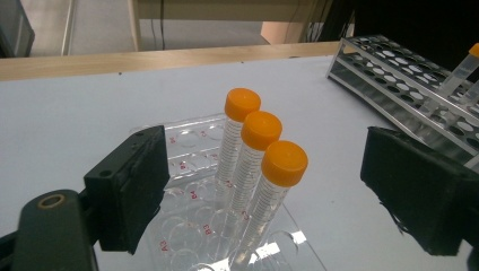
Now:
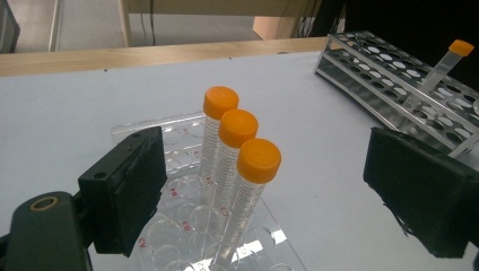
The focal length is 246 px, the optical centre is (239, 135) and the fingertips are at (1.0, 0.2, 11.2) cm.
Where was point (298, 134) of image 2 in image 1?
[313, 138]
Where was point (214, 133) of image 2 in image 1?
[234, 136]
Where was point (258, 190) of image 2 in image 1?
[282, 193]
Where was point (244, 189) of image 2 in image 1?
[268, 192]
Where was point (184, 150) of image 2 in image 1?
[202, 153]
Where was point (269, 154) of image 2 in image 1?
[296, 156]
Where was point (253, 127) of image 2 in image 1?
[277, 129]
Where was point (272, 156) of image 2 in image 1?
[299, 158]
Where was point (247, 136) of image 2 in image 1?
[272, 138]
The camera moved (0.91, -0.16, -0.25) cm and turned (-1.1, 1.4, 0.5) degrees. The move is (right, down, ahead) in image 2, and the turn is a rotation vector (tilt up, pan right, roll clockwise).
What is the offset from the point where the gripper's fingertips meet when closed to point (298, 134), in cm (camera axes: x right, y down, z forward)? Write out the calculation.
In image 1: (313, 138)
Lens distortion: small
Without the rotation = (313, 138) rotated by (1.1, -1.4, -0.5) degrees = (306, 133)
Shift in x = 306 - 298 = 8 px, too small to triangulate
Depth by eye ≈ 31.9 cm
Right of the camera = (x - centre x) · depth / focal length = (298 - 239) · 31.9 / 246 = 7.7 cm
Down from the camera = (y - centre y) · depth / focal length = (134 - 135) · 31.9 / 246 = -0.1 cm
From the fingertips = (right, down, depth) - fingertips = (7.7, -0.1, 31.9) - (1.0, 0.2, 11.2) = (6.7, -0.3, 20.7) cm
Is that point where the fingertips would close? no
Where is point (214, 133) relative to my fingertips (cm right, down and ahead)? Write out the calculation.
In image 1: (234, 136)
Lens distortion: small
Without the rotation = (234, 136) rotated by (1.1, -1.4, -0.5) degrees = (228, 131)
Shift in x = 228 - 214 = 14 px
Pixels from centre = 228 - 239 = -11 px
Depth = (focal length · move right - pixels from centre · move ahead) / shift = (246 · 0.91 - (-11) · (-0.25)) / 14 = (223.86 - 2.75) / 14 = 221.11 / 14 = 15.8 cm
Right of the camera = (x - centre x) · depth / focal length = (214 - 239) · 15.8 / 246 = -1.6 cm
Down from the camera = (y - centre y) · depth / focal length = (133 - 135) · 15.8 / 246 = -0.1 cm
From the fingertips = (right, down, depth) - fingertips = (-1.6, -0.1, 15.8) - (1.0, 0.2, 11.2) = (-2.6, -0.3, 4.6) cm
Is that point where the fingertips would close? no
